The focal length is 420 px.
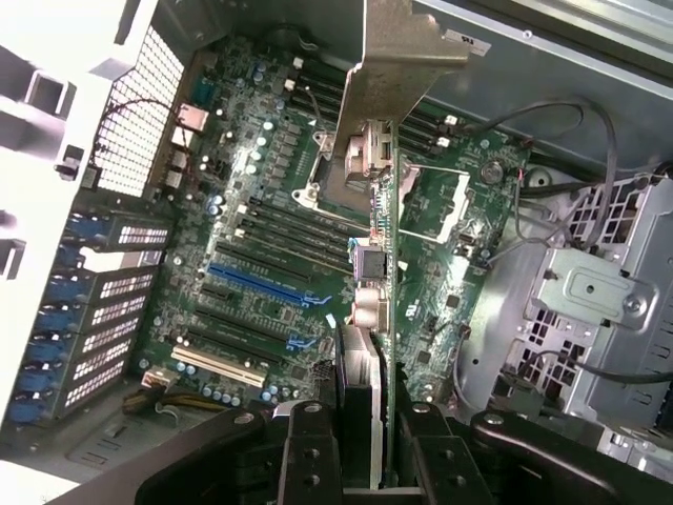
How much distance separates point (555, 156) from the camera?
15.50 inches

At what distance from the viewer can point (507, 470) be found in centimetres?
9.6

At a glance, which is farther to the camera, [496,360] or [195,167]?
[496,360]

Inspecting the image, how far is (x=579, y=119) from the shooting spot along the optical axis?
1.013 ft

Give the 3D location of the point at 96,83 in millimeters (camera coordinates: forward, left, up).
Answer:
(223, 130, 95)

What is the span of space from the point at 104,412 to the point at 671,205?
0.46 metres

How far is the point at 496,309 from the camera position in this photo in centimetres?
40.0

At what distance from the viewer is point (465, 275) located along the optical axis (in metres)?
0.38

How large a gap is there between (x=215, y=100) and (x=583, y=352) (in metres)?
0.37

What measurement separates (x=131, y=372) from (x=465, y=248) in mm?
327

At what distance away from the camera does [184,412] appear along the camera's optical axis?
354 mm

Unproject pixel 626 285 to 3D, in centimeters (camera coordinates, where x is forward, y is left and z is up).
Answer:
(30.8, -21.9, -2.1)

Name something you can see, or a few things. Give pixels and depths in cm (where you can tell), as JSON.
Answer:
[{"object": "CPU socket", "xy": [333, 192], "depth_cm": 37.5}, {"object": "gpu", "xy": [379, 278]}]

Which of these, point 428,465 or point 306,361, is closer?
point 428,465

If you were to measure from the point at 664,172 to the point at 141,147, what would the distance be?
420 mm

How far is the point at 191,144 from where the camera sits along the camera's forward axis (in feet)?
1.15

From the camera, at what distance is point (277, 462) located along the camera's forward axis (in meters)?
0.10

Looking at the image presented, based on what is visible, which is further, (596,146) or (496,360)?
(496,360)
